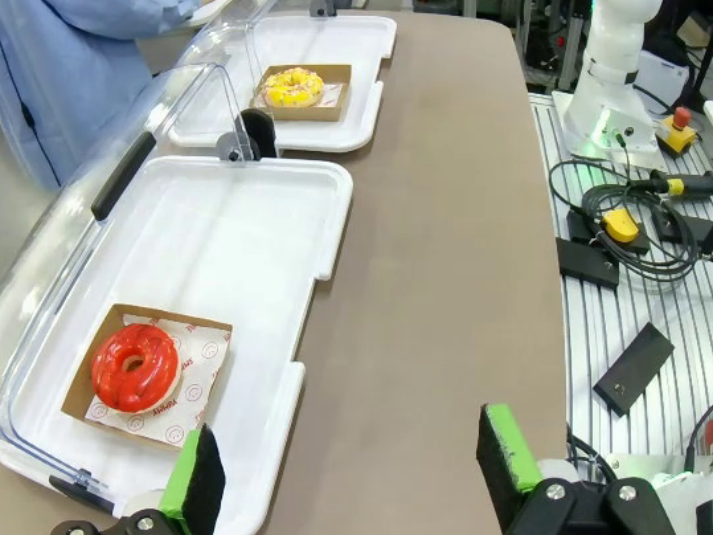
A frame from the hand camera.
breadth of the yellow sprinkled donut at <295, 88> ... 0.090 m.
